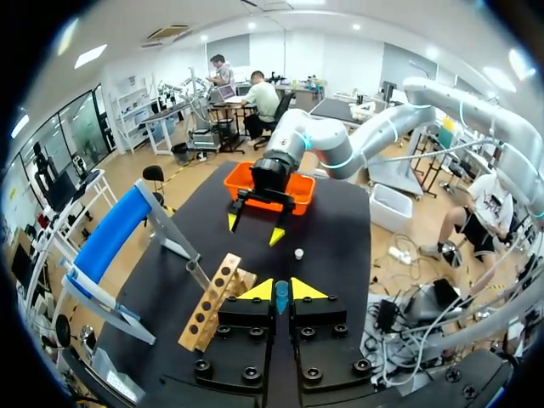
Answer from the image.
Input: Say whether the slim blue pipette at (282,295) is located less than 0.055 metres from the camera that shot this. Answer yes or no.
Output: No
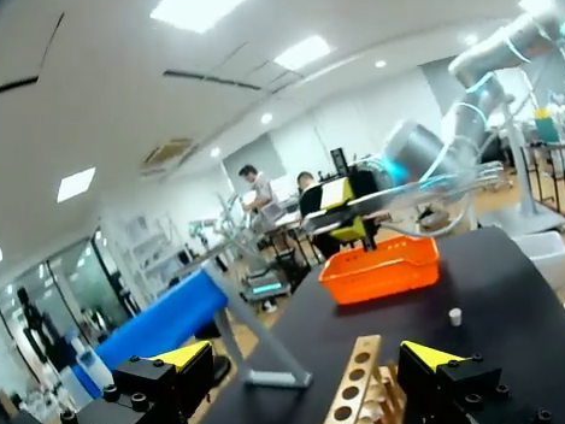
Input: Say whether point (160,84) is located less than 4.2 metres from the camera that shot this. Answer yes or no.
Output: Yes
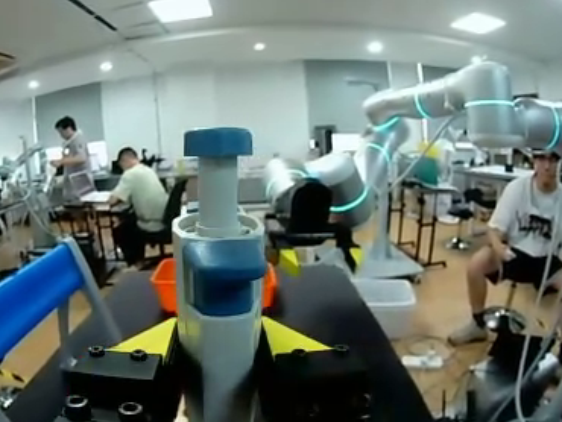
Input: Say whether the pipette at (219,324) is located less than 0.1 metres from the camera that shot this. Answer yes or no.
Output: Yes
